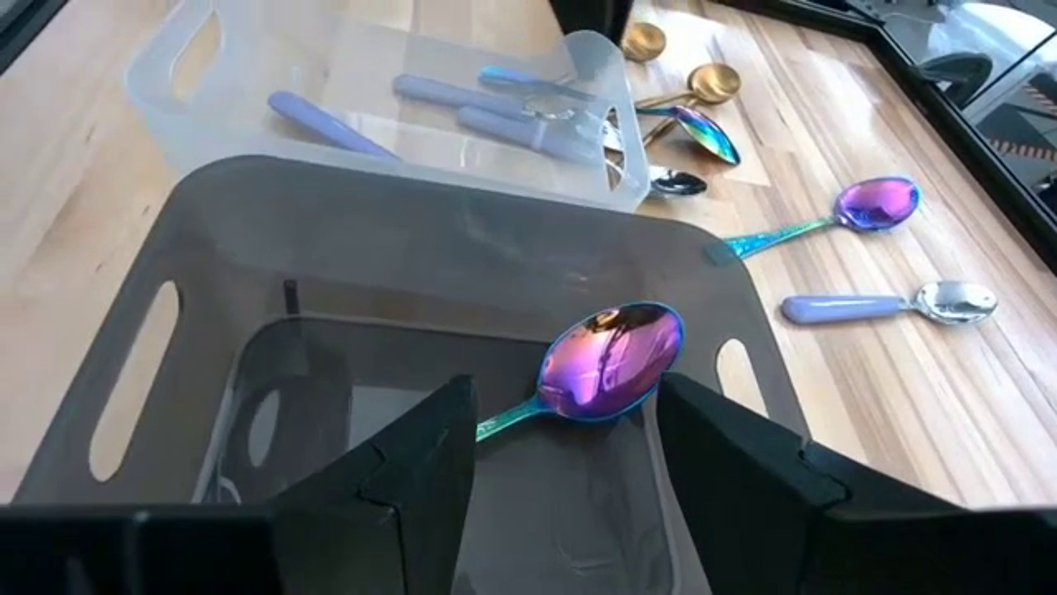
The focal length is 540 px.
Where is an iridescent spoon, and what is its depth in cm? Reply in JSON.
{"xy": [606, 361], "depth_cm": 20.7}
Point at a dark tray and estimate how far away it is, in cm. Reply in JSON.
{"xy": [288, 238], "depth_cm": 19.4}
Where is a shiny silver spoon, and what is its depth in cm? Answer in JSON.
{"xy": [952, 303], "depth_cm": 34.6}
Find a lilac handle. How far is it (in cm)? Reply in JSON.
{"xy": [805, 308], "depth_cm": 31.3}
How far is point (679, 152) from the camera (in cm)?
38.9
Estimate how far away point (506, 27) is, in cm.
42.9
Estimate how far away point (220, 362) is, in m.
0.196
